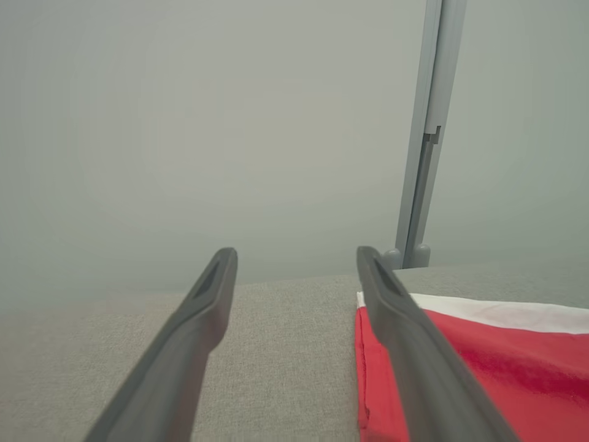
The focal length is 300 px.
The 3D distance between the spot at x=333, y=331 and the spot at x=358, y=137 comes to 16 in.
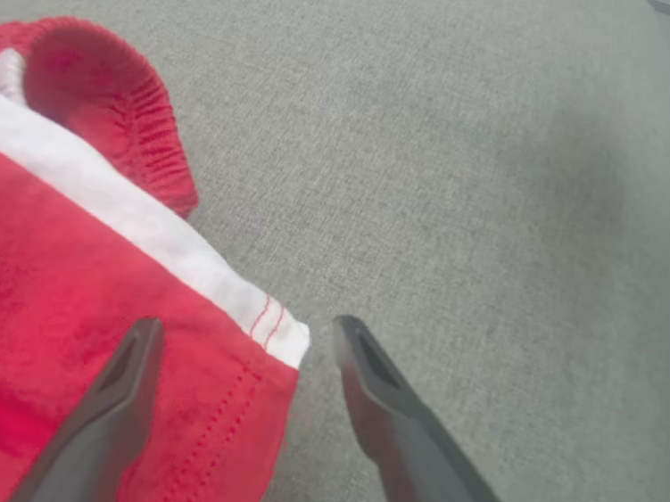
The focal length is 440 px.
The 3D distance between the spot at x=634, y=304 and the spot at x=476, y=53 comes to 6 in.
